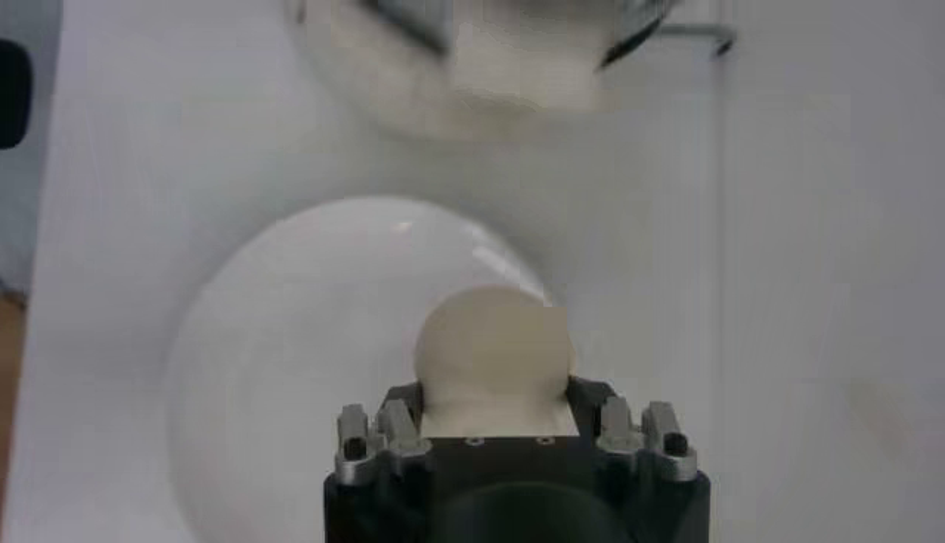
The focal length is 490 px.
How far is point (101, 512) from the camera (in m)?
0.331
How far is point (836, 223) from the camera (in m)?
0.406
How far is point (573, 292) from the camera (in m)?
0.456
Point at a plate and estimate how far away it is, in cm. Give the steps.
Pixel: (267, 369)
Endpoints: (181, 504), (446, 213)
Size in pixels = sqrt((446 - 181)^2 + (504 - 213)^2) = 394 px
Real size: about 28.3 cm
Distance = focal length * real size / size in pixels = 490 * 28.3 / 394 = 35.2 cm
